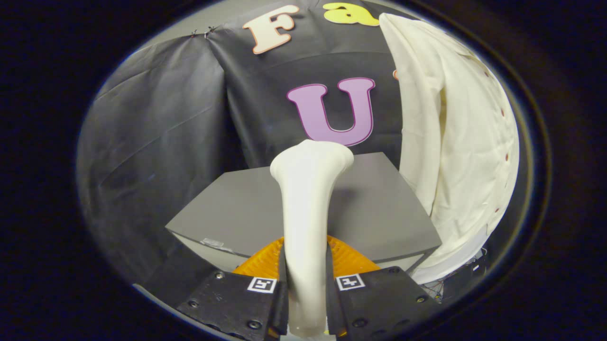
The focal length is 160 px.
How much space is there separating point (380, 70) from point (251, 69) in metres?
0.508

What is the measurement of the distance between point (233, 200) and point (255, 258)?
0.259m

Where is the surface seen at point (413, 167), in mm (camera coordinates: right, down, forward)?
(195, -20, 238)

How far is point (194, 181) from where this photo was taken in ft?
1.514

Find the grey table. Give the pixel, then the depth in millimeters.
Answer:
(227, 208), 293 millimeters

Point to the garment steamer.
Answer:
(308, 213)

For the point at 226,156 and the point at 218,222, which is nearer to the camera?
the point at 218,222

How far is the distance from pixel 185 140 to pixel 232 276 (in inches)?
22.35

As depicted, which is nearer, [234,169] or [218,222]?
[218,222]

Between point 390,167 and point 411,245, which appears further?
point 390,167

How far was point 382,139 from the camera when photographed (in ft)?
1.790

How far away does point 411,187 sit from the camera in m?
0.250

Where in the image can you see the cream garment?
(455, 142)

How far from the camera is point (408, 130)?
0.226m

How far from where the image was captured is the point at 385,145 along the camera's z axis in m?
0.553

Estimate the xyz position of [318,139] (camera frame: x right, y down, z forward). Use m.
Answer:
(0.048, -0.178, 0.630)

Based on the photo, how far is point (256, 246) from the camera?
0.188m

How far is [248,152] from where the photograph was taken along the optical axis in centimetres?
61.5

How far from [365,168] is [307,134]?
364mm

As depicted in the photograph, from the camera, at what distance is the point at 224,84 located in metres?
0.445
